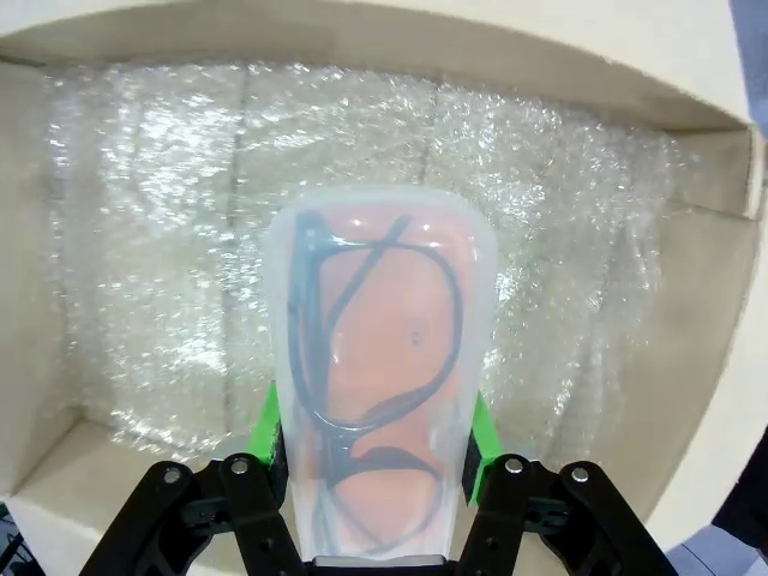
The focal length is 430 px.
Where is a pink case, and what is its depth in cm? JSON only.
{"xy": [372, 336], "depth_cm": 11.1}
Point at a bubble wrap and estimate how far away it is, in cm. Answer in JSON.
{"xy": [144, 241], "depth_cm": 21.9}
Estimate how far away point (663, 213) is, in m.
0.182
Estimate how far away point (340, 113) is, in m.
0.202
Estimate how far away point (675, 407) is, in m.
0.166
